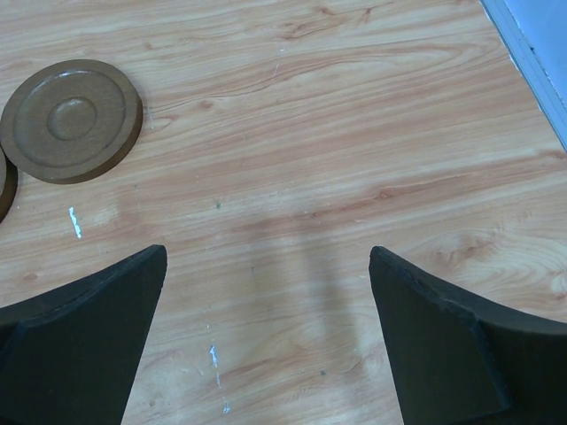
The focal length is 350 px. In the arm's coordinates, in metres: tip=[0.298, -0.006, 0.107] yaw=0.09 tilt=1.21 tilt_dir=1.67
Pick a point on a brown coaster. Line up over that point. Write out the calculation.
Brown coaster: pixel (72, 121)
Where the gripper would land: (274, 284)
Gap right in the image: about -0.162 m
Gap up in the image: about 0.127 m
Image right, in the arm's axes = (cos(yaw), sin(yaw)) = (cos(0.09), sin(0.09)) = (0.996, 0.090)
Image up, in the arm's axes = (-sin(yaw), cos(yaw)) = (-0.090, 0.996)
Move = gap right * image right + gap up * image up = -0.162 * (0.996, 0.090) + 0.127 * (-0.090, 0.996) = (-0.173, 0.112) m
Goal = tip + move = (0.298, -0.006) + (-0.173, 0.112) = (0.125, 0.106) m
Distance to move = sqrt((-0.173)^2 + 0.112^2) = 0.206 m
Lined up before the move (within 0.02 m)? 0.206 >= 0.02, so no
